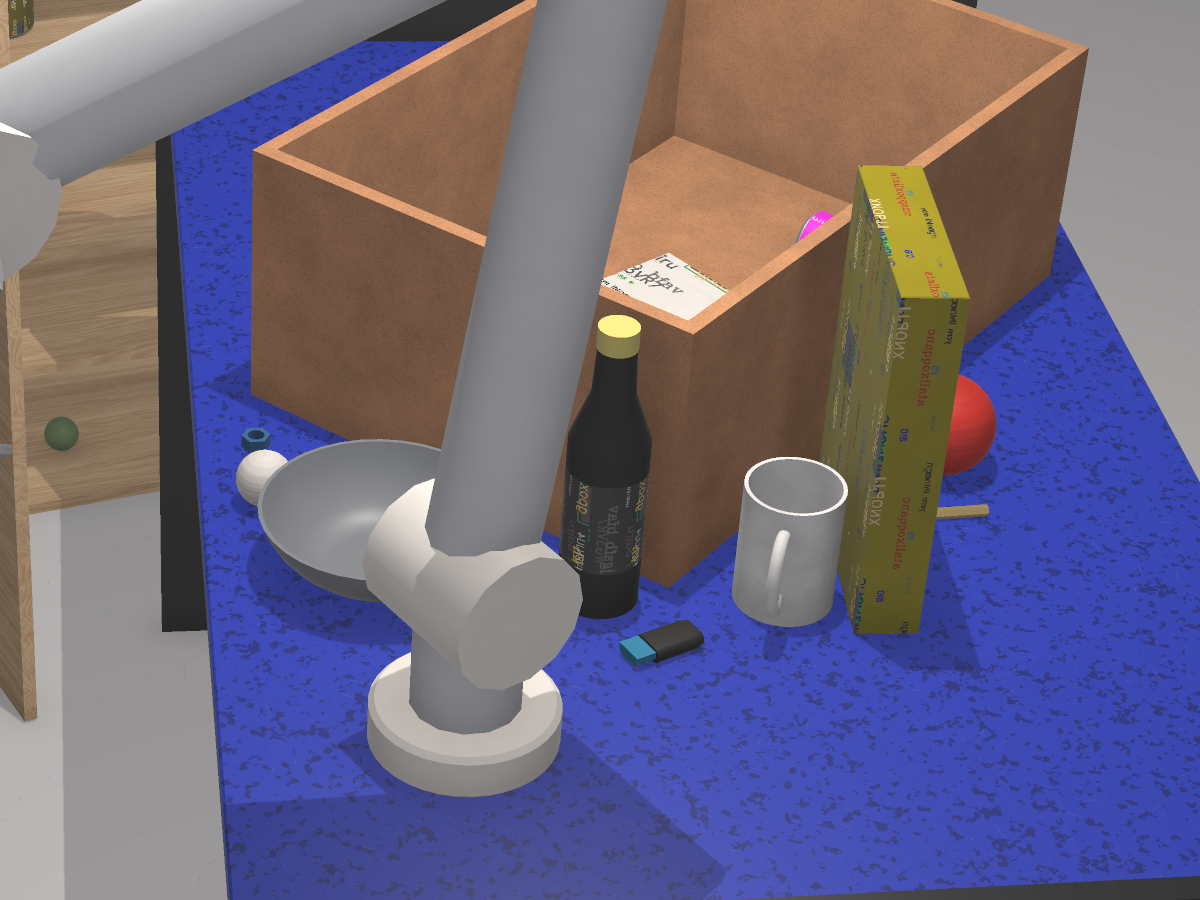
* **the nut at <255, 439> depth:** 2.40 metres
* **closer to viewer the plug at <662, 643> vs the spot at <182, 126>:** the spot at <182, 126>
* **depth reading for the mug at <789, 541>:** 2.22 metres
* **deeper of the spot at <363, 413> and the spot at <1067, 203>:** the spot at <1067, 203>
